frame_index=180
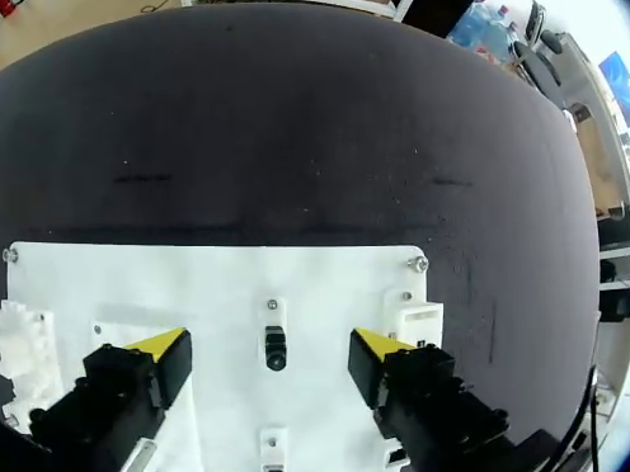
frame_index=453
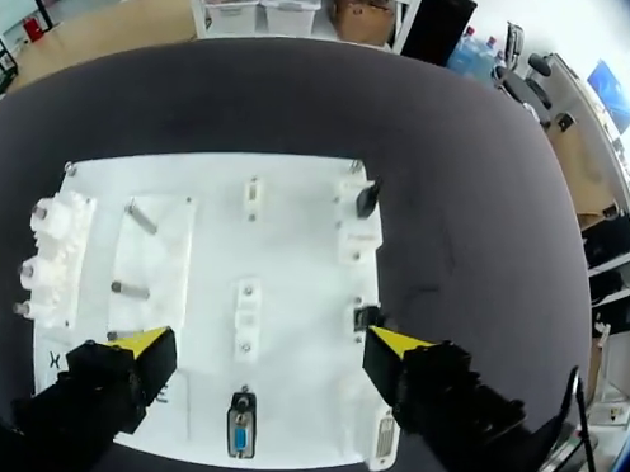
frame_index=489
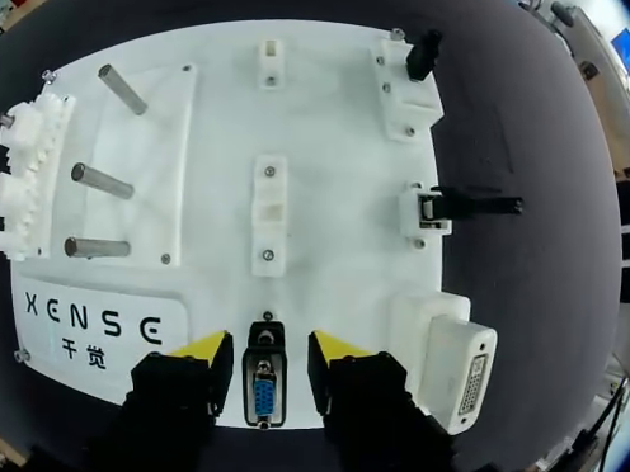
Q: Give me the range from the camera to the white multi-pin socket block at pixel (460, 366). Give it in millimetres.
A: About 79mm.
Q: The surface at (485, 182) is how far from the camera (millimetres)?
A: About 155mm.
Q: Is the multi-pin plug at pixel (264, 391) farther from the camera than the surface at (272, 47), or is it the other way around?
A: The surface at (272, 47).
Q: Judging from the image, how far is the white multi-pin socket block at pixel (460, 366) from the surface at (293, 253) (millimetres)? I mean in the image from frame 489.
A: About 90mm.
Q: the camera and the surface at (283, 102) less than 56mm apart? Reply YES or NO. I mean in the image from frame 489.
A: NO.
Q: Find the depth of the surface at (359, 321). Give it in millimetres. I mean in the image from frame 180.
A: About 141mm.
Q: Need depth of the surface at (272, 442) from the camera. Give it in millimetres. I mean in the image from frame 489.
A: About 125mm.
